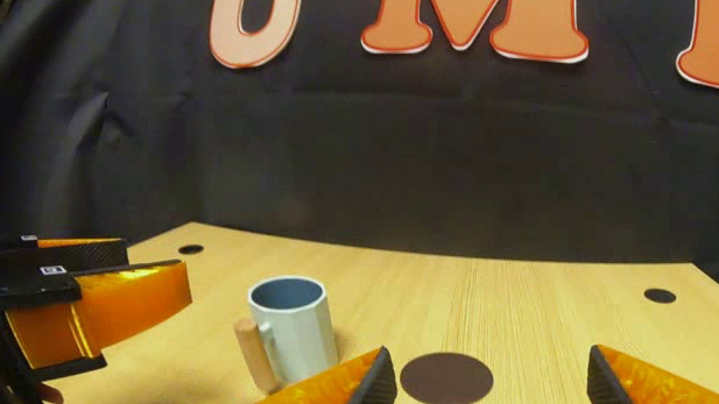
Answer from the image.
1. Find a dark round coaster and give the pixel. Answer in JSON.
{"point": [445, 378]}
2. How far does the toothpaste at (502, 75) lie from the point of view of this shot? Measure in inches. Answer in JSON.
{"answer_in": null}
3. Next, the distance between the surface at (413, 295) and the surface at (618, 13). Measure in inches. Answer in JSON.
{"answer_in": 22.5}
